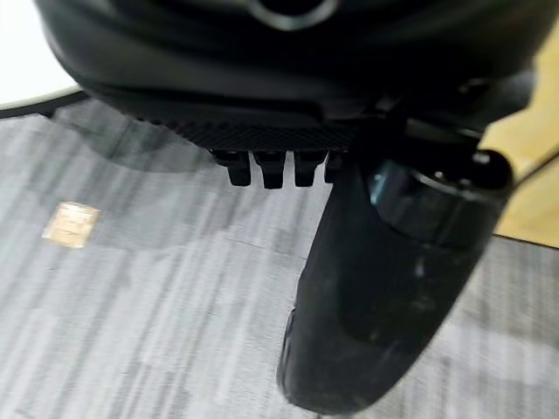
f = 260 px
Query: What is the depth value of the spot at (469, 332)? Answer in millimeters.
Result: Somewhere near 524mm.
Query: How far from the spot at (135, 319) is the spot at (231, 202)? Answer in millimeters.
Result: It comes to 343mm.
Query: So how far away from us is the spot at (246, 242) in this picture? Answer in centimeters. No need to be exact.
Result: That's 64cm.
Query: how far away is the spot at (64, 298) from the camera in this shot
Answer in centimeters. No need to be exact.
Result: That's 63cm.
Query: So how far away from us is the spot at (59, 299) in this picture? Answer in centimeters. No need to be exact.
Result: It's 63cm away.
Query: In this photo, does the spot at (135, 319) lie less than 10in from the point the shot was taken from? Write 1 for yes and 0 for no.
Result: 0
